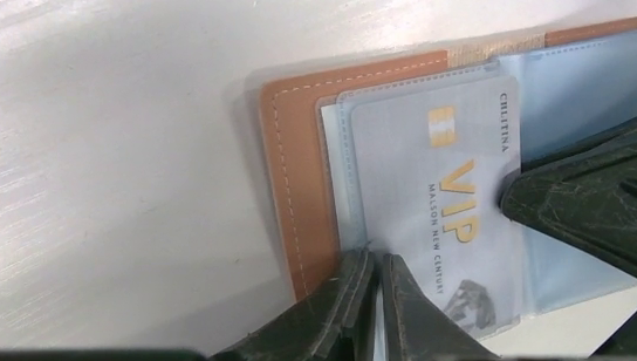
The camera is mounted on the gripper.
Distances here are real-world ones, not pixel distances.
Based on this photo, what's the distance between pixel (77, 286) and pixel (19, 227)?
1.8 centimeters
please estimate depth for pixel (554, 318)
20.1 centimeters
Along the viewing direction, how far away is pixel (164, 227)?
12.9 centimeters
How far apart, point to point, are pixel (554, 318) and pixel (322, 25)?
15.4 centimeters
